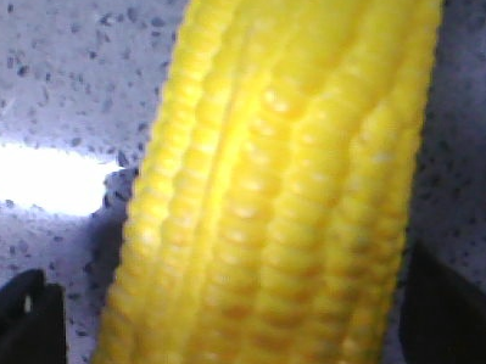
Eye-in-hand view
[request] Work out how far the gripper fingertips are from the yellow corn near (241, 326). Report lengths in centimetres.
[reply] 2.4 cm in a straight line.
